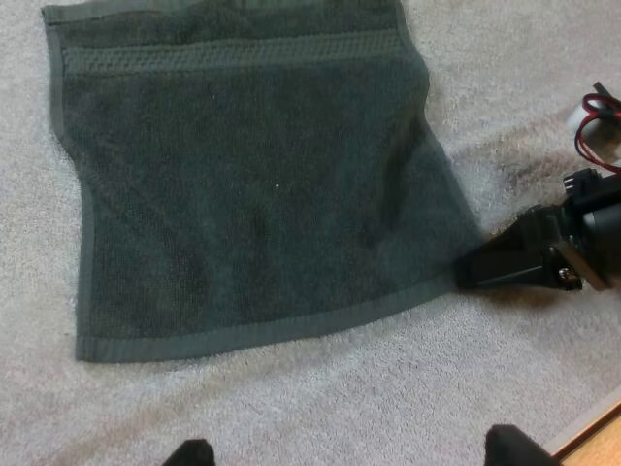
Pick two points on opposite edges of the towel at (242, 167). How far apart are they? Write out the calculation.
Physical size ≈ 25.1 cm
Edge pixels: (80, 185), (440, 147)
Apparent size = sqrt((440 - 80)^2 + (185 - 147)^2) = 362 px
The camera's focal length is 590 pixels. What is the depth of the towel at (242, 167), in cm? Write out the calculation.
Depth = focal length * physical size / apparent size = 590 * 25.1 / 362 = 40.9 cm
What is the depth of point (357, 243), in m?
0.400
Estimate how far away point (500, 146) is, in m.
0.450
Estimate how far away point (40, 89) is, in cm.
40.0
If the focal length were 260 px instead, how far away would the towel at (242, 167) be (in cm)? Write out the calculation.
Depth = focal length * physical size / apparent size = 260 * 25.1 / 362 = 18.0 cm
